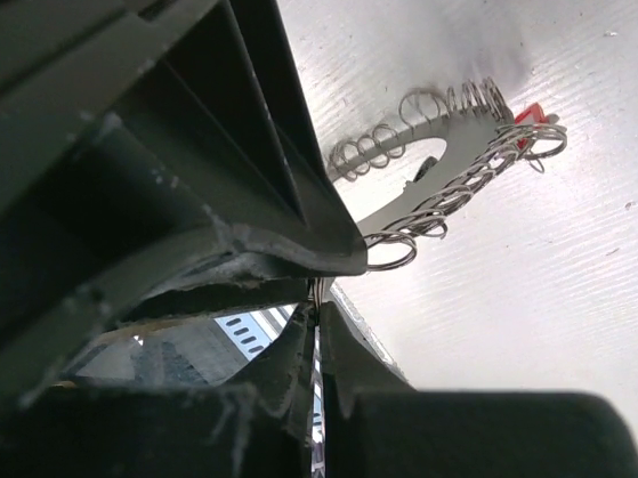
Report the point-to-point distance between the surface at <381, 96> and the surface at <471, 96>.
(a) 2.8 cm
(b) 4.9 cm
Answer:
b
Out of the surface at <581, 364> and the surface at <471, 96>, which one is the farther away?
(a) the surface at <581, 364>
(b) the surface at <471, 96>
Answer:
a
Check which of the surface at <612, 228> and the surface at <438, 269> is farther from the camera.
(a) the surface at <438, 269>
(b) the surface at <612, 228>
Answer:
a
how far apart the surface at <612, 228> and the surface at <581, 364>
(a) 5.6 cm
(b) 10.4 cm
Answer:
b
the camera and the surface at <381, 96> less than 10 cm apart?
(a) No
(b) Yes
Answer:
a
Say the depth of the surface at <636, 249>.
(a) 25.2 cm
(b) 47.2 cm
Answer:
a
